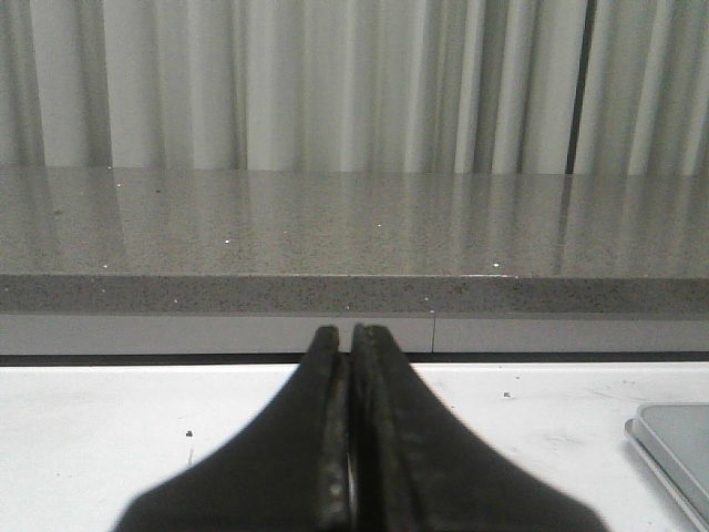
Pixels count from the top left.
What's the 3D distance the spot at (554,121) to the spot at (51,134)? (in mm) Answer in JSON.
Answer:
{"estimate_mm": 1001}
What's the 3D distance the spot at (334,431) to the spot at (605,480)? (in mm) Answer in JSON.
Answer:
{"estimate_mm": 398}
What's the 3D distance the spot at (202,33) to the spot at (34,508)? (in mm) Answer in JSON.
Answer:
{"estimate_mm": 858}
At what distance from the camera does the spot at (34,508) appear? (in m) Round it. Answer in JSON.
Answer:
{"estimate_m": 0.36}
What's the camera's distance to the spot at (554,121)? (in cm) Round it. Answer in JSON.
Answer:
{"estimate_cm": 113}
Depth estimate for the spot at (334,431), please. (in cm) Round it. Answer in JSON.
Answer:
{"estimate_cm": 8}
